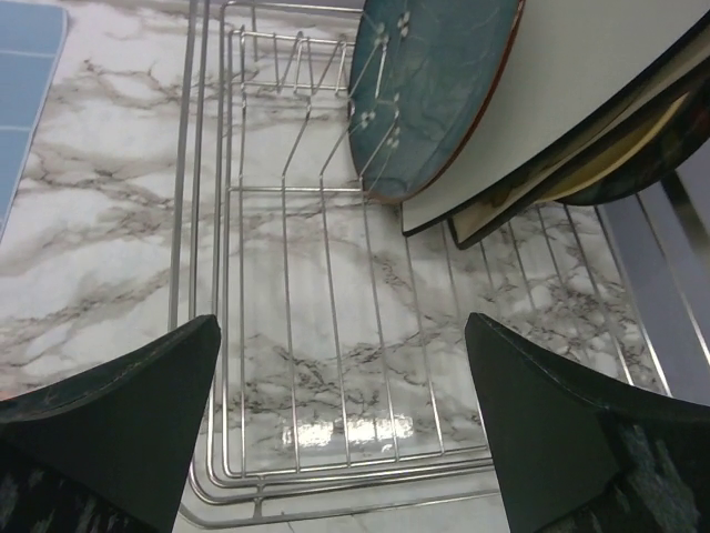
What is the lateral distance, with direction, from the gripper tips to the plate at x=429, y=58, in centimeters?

5.4 right

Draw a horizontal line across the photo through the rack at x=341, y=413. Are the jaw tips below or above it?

Above

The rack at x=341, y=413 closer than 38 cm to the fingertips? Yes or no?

Yes

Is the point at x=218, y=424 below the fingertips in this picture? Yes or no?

Yes

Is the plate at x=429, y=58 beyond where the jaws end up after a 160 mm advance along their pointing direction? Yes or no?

Yes

